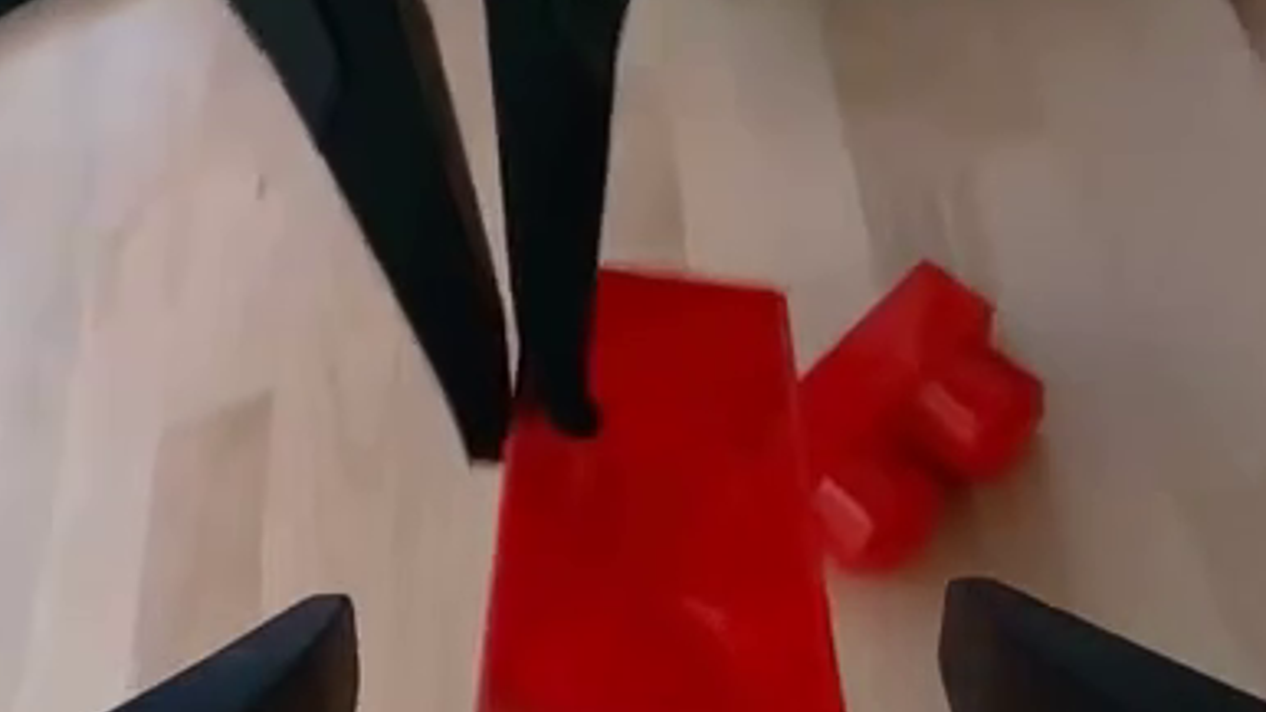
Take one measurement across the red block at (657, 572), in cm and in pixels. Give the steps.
Physical span: about 3.0 cm
Edges: (497, 556), (820, 589)
Apparent span = sqrt((820 - 497)^2 + (589 - 556)^2) = 325 px
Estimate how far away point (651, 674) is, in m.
0.091
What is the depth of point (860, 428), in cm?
22.1
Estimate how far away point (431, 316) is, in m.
0.104
